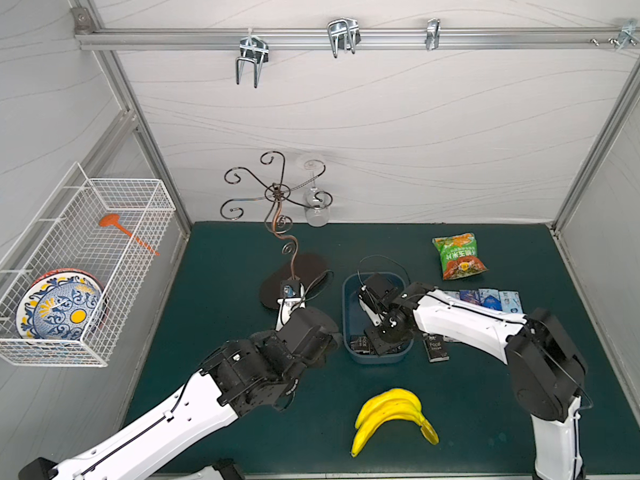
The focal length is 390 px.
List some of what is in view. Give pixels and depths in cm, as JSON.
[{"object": "black Face tissue pack", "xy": [436, 351], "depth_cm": 94.4}, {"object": "white blue tissue pack", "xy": [510, 301], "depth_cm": 102.6}, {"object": "teal plastic storage box", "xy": [355, 320], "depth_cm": 101.2}, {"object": "green snack bag", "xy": [459, 256], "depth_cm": 109.7}, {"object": "yellow banana bunch", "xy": [402, 404], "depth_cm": 82.2}]
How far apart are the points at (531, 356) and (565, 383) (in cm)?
7.7
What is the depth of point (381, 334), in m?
0.800
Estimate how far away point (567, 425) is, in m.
0.556
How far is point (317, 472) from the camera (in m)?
0.807
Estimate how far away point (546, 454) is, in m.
0.615
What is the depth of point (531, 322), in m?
0.546
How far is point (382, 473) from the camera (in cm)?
80.1
